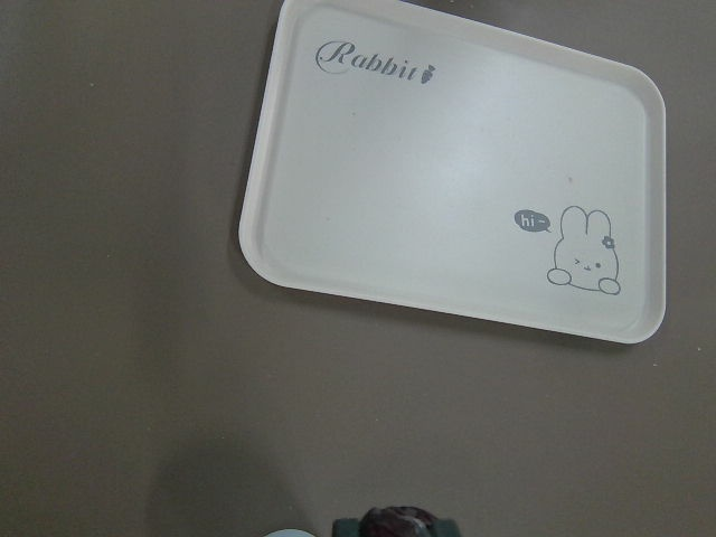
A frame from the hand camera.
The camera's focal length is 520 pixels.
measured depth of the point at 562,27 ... 421 mm.
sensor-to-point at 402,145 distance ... 369 mm.
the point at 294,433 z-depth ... 317 mm.
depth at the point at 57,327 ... 300 mm.
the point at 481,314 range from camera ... 350 mm.
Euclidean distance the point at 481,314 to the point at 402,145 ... 130 mm.
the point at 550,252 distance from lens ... 378 mm.
